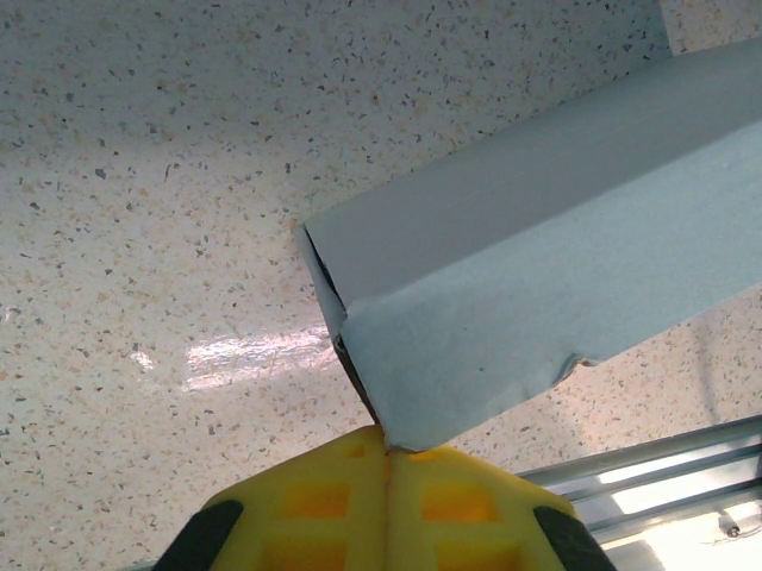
distance gripper fingertips→the box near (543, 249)? Use a full sentence.
Distance from the claw tips to the box is estimated at 5.1 cm.
